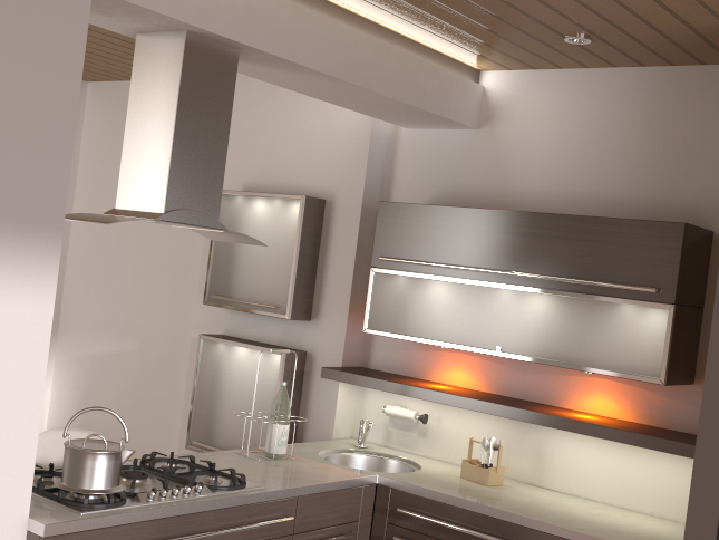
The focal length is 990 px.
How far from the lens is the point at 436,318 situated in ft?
13.9

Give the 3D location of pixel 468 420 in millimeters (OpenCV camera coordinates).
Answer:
(492, 675, 4442)

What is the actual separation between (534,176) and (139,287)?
2.63 m

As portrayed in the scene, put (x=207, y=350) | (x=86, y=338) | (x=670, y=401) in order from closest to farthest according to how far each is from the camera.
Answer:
1. (x=670, y=401)
2. (x=207, y=350)
3. (x=86, y=338)

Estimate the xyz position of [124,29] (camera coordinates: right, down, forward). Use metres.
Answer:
(-0.79, -0.80, 3.32)

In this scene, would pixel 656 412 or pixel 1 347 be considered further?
pixel 656 412

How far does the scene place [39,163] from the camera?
2.74 metres

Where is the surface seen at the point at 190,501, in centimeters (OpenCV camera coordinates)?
(-56, 76, 324)

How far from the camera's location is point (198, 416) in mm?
5051

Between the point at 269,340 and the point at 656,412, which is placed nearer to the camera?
the point at 656,412

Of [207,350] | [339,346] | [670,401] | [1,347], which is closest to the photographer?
[1,347]

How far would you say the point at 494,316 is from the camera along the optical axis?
4.05 m

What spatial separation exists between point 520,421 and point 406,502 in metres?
0.67

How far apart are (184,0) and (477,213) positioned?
1.59 metres

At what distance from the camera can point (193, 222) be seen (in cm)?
330

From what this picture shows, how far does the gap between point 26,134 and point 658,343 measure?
90.6 inches

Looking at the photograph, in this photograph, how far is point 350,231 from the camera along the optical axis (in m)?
4.74

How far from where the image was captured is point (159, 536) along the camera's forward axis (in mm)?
3128

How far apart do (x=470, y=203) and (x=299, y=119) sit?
1.05m

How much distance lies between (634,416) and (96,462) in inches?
84.3

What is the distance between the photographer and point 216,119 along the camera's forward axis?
3352 millimetres

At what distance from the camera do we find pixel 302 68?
3.61 m

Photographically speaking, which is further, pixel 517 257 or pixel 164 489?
pixel 517 257
